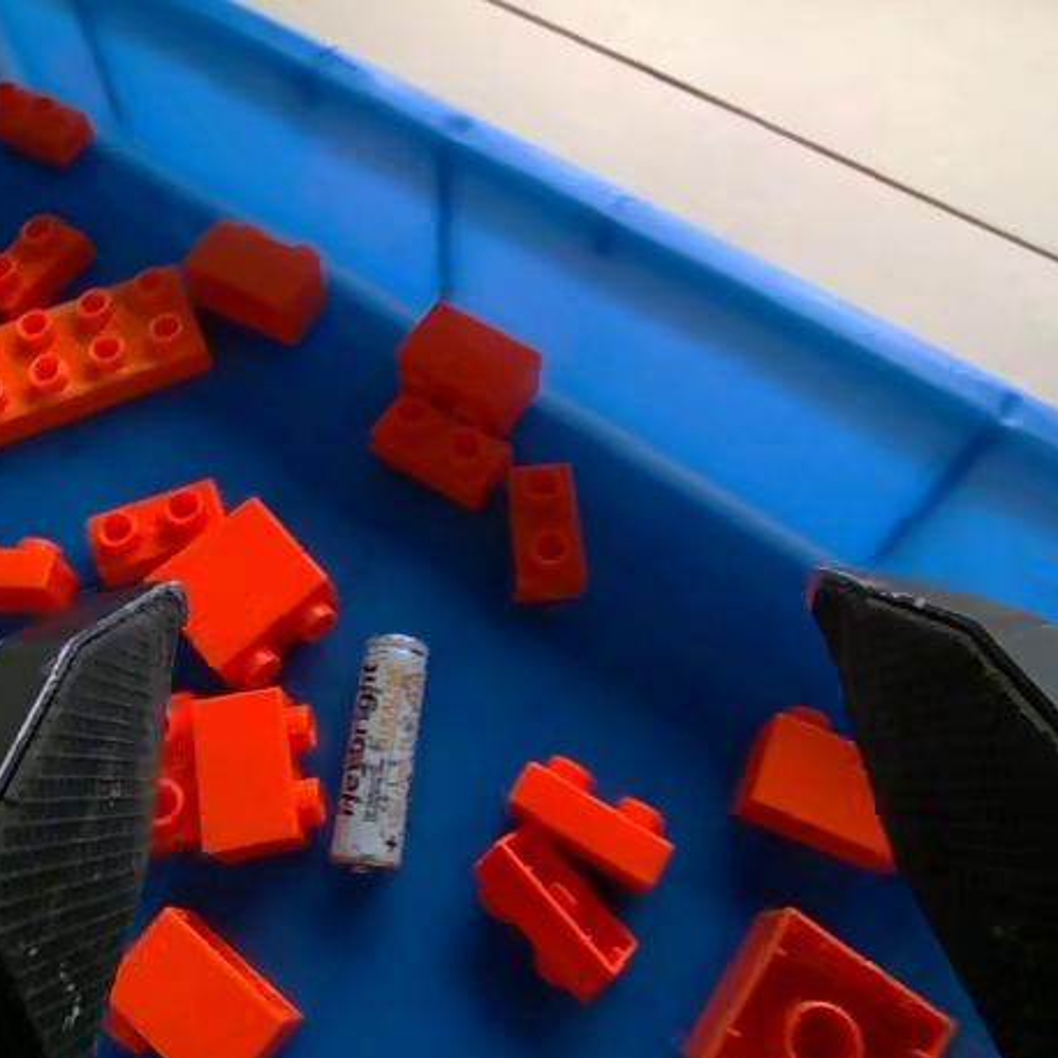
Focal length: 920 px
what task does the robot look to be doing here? picking items out of a bin
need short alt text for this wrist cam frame Open gripper above a blue bin of parts
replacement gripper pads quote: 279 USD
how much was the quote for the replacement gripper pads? 279 USD
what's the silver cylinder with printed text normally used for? powering small electronic devices
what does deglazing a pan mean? loosening browned bits with liquid
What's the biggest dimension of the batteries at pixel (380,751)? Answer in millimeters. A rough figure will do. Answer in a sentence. The estimate for the length of the batteries at pixel (380,751) is 45 mm.
